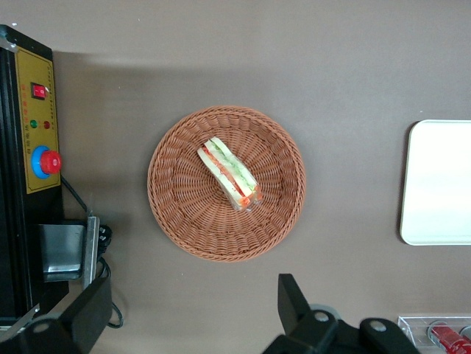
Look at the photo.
How about the round reddish-brown basket, does it exceed 0.13 m across?
=> yes
I'd like to know which is nearer the camera: the sandwich or the round reddish-brown basket.
=> The sandwich is closer to the camera.
Distance of the cream tray from the lens? No need to be exact.
=> Somewhere near 0.60 m.
What's the 3D distance the sandwich located at x=229, y=175 to the yellow panel located at x=35, y=119? No need to be exact.
=> Around 0.34 m, point to point.
